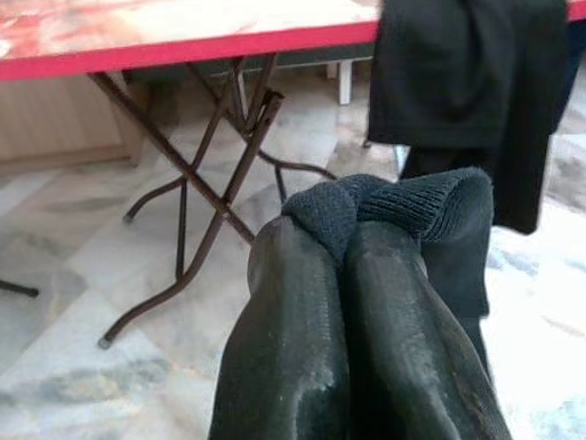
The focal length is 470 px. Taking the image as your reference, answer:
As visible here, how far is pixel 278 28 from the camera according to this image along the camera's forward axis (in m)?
0.38

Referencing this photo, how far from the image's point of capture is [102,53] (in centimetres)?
36.4

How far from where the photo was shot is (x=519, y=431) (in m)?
0.80

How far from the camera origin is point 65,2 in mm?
443

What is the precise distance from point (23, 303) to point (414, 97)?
1.02 metres

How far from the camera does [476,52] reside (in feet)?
1.24

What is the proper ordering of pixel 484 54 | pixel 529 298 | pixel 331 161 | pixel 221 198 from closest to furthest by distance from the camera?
pixel 484 54, pixel 221 198, pixel 529 298, pixel 331 161

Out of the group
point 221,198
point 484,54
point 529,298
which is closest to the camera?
point 484,54

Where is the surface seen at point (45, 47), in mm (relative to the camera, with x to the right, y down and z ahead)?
(-197, -138, 366)

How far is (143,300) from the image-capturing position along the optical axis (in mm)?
1049

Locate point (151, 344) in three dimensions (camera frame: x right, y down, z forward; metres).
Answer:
(-0.290, 0.255, 0.961)

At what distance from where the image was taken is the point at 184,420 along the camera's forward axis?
2.764 ft

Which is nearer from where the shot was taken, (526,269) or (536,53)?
(536,53)

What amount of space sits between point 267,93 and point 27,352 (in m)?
0.73

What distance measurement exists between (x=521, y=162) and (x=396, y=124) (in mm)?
145

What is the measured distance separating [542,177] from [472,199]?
16.86 inches

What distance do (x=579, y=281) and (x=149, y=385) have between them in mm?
944

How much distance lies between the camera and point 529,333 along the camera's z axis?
93.5 cm

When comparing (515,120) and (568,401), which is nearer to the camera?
(515,120)

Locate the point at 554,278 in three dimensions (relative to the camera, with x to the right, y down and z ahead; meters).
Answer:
(0.592, 0.132, 1.035)

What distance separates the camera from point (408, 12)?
1.242ft

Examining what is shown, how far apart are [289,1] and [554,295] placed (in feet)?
2.93

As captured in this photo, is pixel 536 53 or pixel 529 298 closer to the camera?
pixel 536 53
